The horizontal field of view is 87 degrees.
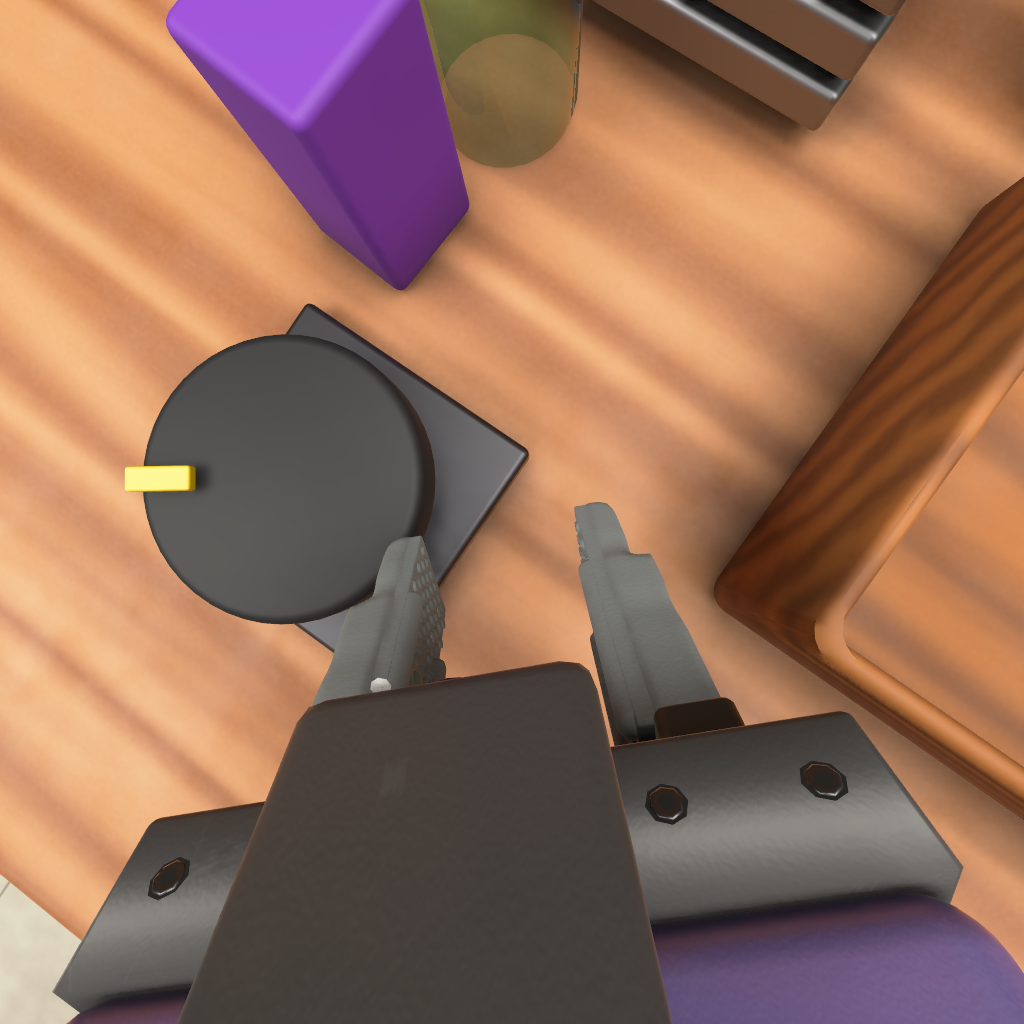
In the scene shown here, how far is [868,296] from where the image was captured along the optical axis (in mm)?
221

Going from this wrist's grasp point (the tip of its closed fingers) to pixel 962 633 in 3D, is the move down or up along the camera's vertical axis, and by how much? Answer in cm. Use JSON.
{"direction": "down", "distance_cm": 3.3}

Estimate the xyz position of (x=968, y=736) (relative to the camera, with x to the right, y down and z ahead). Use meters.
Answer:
(0.111, 0.055, 0.130)

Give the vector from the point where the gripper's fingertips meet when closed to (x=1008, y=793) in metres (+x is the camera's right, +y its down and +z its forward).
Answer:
(0.139, 0.063, -0.010)

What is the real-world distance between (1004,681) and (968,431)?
13.7 cm

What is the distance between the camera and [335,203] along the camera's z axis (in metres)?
0.174

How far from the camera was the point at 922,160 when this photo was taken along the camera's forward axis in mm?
221

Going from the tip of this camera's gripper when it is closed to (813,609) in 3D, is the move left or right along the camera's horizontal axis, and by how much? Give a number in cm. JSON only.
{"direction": "right", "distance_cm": 7.9}

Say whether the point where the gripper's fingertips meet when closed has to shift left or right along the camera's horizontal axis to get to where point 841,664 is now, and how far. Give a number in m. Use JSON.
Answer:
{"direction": "right", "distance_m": 0.084}

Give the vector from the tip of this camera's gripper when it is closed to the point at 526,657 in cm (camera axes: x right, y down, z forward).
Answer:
(0.8, 4.8, 7.0)

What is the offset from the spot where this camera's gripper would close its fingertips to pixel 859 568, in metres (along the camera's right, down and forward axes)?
(0.088, 0.000, -0.025)

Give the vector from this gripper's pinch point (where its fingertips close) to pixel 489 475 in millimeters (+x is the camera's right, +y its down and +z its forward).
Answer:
(-8, -29, 61)

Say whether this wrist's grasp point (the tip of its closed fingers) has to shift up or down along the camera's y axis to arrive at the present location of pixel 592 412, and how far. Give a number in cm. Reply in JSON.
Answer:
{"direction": "up", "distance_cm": 5.7}

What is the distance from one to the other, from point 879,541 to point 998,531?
12.3 centimetres

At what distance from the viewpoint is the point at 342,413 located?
0.564 feet

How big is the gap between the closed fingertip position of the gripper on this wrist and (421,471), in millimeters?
41

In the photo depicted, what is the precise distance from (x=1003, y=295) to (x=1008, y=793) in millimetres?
140

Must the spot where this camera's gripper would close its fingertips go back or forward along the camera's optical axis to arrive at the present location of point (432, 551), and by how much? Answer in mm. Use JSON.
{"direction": "forward", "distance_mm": 61}

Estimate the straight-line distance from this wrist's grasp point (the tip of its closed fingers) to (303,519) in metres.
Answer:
0.068

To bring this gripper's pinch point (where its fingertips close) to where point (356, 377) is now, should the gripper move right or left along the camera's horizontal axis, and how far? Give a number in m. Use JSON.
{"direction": "left", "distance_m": 0.048}
